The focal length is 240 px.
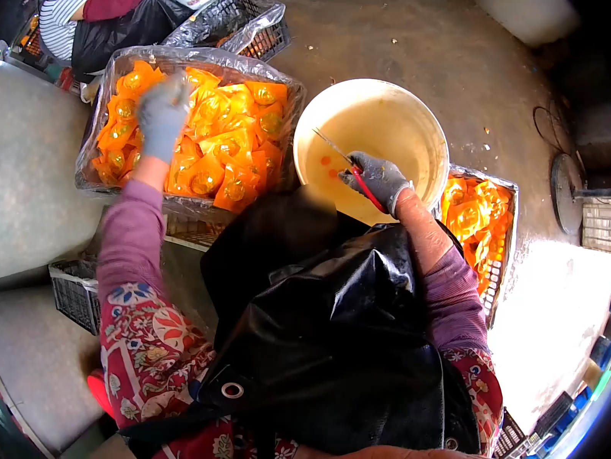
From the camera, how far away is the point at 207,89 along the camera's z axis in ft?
1.295

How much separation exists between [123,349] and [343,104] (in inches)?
18.62

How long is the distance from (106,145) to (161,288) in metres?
0.334

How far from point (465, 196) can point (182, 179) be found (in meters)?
0.711

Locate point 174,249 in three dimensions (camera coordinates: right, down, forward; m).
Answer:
(-0.508, 0.079, 0.817)

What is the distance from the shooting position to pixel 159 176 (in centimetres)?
28.6

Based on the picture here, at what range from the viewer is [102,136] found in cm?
32.6

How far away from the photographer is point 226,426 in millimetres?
114

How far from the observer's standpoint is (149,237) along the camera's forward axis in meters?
0.262

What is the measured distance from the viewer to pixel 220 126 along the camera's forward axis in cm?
42.8

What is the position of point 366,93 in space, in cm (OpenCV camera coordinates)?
(12.1, -25.8, 38.9)

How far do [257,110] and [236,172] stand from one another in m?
0.168

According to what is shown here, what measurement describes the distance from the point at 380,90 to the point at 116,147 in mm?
528

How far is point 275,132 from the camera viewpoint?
509 mm

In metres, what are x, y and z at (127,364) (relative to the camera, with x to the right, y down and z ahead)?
(-0.131, 0.103, 0.117)

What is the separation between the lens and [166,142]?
284mm

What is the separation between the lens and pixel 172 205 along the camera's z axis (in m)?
0.408
